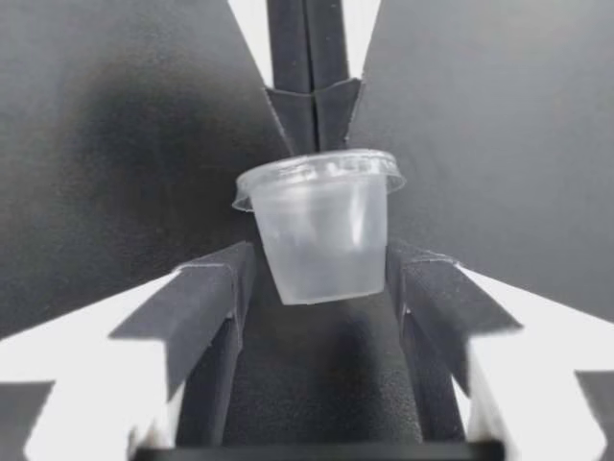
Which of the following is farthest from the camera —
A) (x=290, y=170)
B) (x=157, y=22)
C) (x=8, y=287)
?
(x=157, y=22)

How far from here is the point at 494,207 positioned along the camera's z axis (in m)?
0.199

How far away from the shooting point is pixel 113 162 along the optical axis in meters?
0.178

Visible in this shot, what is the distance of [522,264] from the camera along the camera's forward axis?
192mm

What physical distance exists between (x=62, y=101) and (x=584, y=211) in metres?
0.171

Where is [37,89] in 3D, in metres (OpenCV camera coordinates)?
(-0.087, -0.042, 0.184)

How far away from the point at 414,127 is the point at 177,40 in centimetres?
8.4

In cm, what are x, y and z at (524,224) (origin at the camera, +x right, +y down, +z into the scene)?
(6.4, -0.1, 19.9)

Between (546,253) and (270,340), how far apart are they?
9.3 cm

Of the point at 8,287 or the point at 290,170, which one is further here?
the point at 8,287

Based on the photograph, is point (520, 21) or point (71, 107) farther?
point (520, 21)

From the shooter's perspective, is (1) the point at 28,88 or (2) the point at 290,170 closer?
(2) the point at 290,170

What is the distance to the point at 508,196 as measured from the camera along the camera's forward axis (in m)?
0.203

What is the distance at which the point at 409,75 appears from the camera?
0.218 m

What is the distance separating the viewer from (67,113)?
183 millimetres

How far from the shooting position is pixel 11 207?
6.54 inches

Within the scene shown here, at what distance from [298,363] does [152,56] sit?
110 millimetres

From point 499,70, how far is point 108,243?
0.498 feet

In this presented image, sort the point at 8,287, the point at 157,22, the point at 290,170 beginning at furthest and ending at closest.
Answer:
1. the point at 157,22
2. the point at 8,287
3. the point at 290,170

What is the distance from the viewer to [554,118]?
0.223m

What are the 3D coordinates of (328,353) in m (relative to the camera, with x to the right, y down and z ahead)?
(0.001, 0.035, 0.167)

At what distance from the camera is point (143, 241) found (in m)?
0.169

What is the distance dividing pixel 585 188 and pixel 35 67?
0.603 ft
